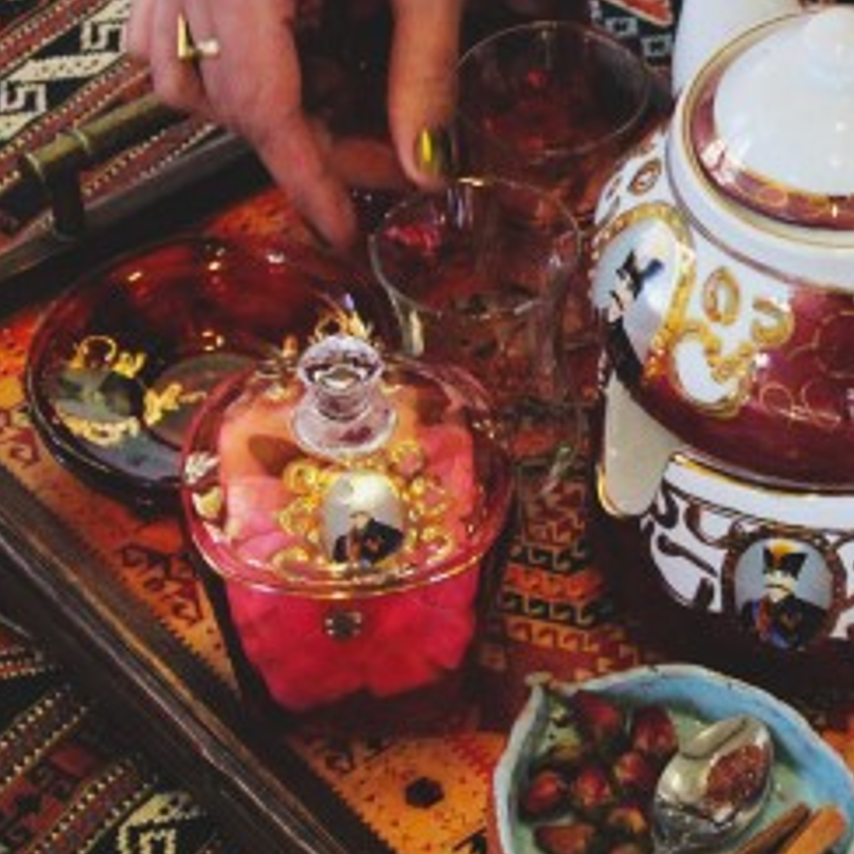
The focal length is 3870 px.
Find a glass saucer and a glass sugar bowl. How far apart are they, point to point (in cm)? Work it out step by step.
Glass saucer: pixel (169, 348), depth ≈ 113.6 cm
Glass sugar bowl: pixel (351, 530), depth ≈ 100.8 cm
Difference across the image ≈ 7.7 cm
Depth difference = 113.6 - 100.8 = 12.8 cm
Total distance = √(difference across the image² + depth difference²) = √(7.7² + 12.8²) = 14.9 cm
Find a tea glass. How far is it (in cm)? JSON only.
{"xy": [558, 131], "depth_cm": 114.5}
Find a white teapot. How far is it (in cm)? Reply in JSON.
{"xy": [831, 327], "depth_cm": 97.0}
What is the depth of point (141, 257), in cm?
114.6
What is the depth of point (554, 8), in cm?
118.0
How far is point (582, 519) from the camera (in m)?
1.108
